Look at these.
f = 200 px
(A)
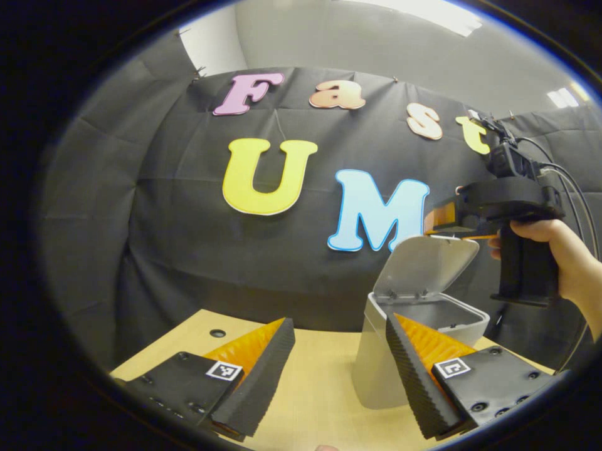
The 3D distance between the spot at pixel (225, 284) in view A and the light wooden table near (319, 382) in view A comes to 52.2cm.
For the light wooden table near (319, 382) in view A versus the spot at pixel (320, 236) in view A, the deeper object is the spot at pixel (320, 236) in view A.
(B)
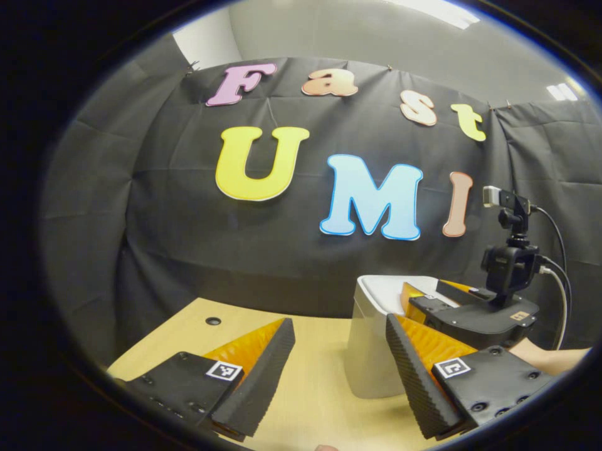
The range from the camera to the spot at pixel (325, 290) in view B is 72.7cm.
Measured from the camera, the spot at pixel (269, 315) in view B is 71.4cm away.
